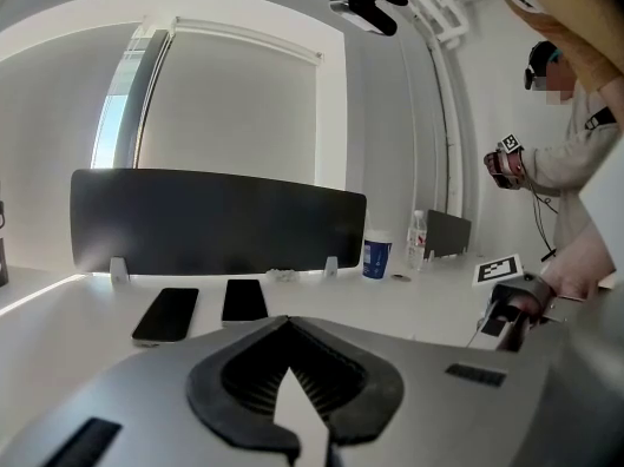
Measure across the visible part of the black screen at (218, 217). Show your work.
True span ≈ 23.3 cm
Edges: (218, 173), (218, 275)
Span in the image = 275 - 173 = 102 px
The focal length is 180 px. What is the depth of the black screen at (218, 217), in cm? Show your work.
Depth = focal length * true span / span in the image = 180 * 23.3 / 102 = 41.1 cm
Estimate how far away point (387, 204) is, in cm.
74.1
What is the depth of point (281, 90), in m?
0.646
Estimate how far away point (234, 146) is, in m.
0.608
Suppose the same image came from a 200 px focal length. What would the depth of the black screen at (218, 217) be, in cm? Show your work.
Depth = focal length * true span / span in the image = 200 * 23.3 / 102 = 45.7 cm
